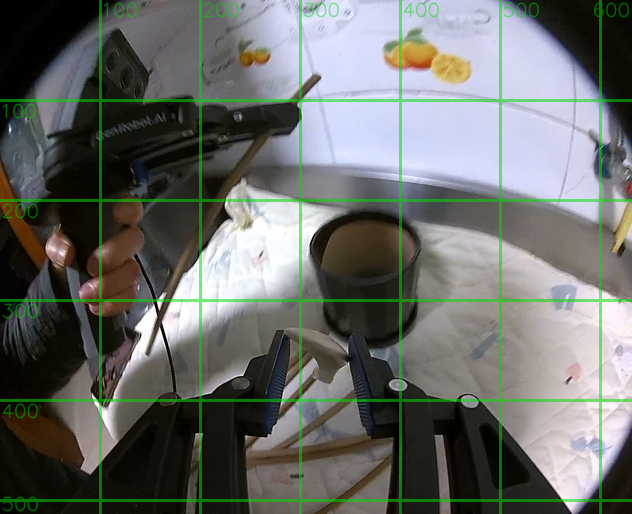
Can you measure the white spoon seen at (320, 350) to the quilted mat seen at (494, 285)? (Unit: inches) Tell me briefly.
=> It's about 10.6 inches.
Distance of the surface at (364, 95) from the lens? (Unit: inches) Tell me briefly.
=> About 9.4 inches.
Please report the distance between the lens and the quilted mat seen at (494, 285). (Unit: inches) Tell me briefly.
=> It's about 10.0 inches away.
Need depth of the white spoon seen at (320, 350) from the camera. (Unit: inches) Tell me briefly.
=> 4.6 inches, roughly.
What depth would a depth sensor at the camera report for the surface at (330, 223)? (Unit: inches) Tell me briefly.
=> That's 9.9 inches.
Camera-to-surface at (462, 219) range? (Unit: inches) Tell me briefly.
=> Around 10.4 inches.
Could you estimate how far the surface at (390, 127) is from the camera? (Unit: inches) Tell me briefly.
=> About 10.1 inches from the camera.
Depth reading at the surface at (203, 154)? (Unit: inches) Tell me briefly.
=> About 5.6 inches from the camera.
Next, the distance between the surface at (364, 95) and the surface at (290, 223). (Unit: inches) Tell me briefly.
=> Just about 10.3 inches.
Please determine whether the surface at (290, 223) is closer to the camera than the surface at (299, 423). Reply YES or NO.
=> NO
